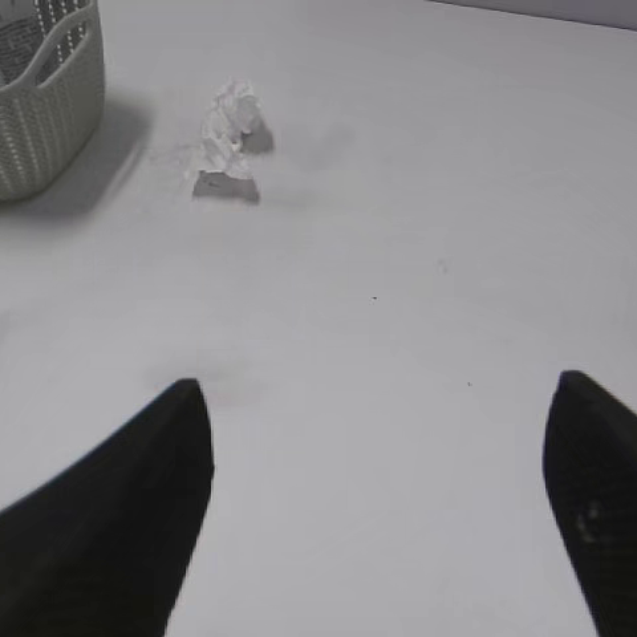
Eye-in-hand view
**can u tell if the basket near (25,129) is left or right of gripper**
Left, that's it.

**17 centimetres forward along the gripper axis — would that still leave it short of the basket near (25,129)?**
Yes

